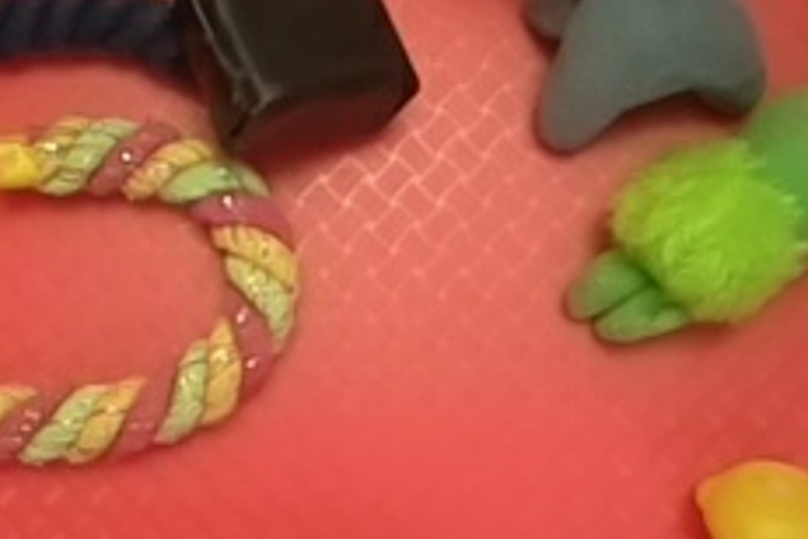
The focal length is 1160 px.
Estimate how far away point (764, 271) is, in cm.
26.9
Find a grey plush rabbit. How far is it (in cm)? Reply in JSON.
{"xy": [645, 1], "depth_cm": 27.0}
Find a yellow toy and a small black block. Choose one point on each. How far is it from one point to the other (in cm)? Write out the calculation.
Yellow toy: at (767, 523), depth ≈ 27.3 cm
Small black block: at (295, 43), depth ≈ 25.3 cm
Difference across the image ≈ 15.5 cm
Depth difference = 27.3 − 25.3 = 2.0 cm
Distance = √(difference across the image² + depth difference²) = √(15.5² + 2.0²) = 15.6 cm
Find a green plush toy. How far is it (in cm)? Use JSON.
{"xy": [725, 218], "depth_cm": 26.6}
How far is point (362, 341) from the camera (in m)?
0.287
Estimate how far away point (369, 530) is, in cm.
28.5
